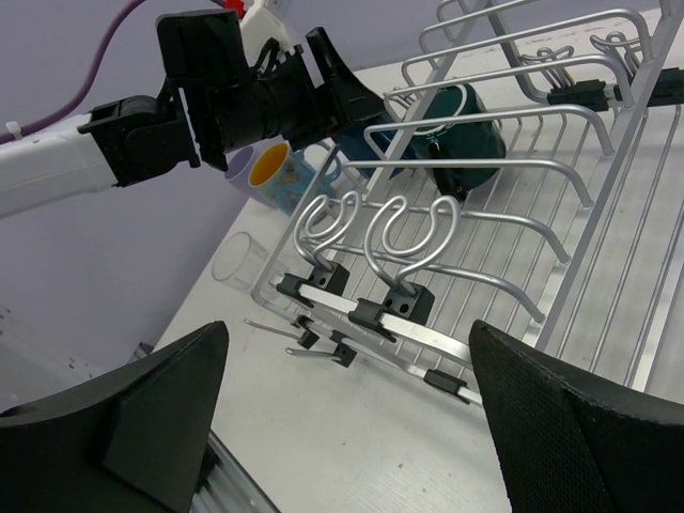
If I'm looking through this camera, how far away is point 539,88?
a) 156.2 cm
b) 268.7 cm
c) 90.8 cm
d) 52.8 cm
d
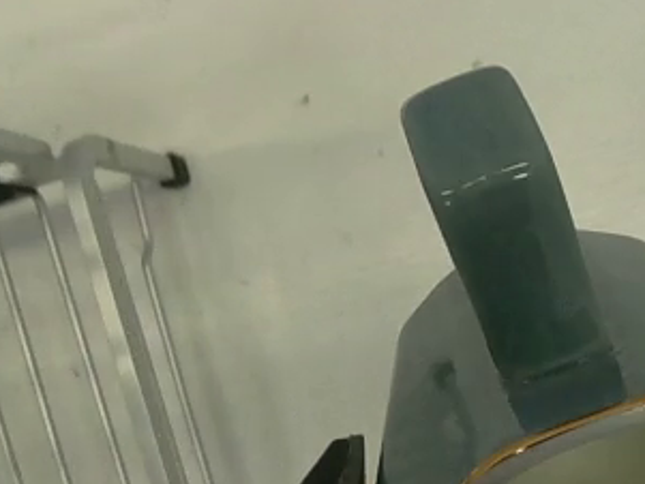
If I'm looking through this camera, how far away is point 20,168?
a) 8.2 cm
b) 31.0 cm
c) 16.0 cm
b
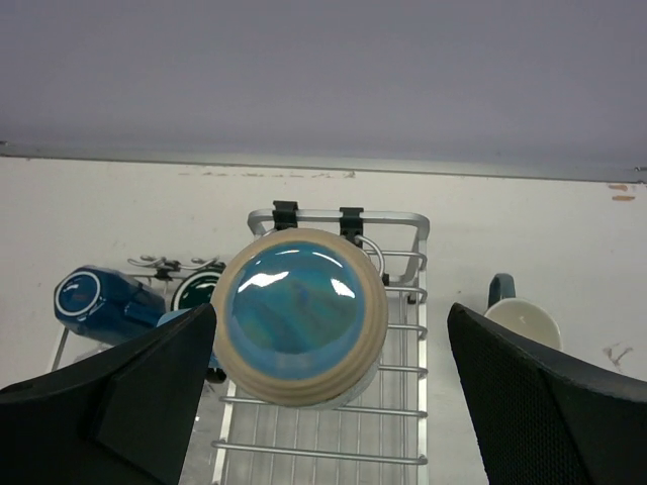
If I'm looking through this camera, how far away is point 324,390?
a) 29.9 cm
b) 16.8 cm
b
